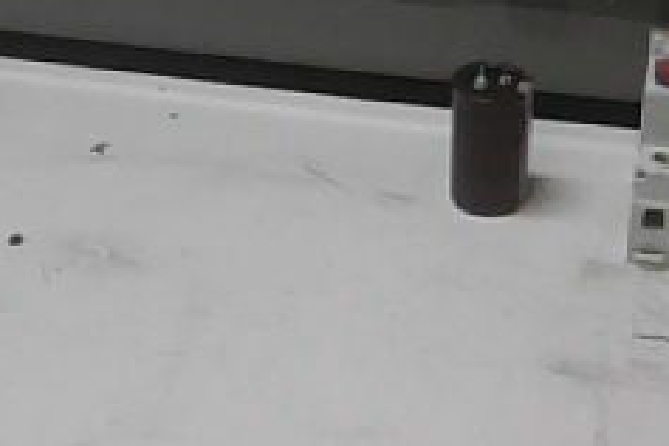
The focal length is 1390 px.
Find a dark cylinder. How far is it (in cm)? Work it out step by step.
Pixel: (492, 97)
Edges: (488, 216), (493, 63)
Apparent size = √((493 - 488)² + (216 - 63)²) = 153 px
Actual size ≈ 5.7 cm
Distance = focal length · actual size / apparent size = 1390 · 5.7 / 153 = 51.8 cm
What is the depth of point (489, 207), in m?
0.529
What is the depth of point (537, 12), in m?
0.563
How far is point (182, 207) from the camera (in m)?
0.526
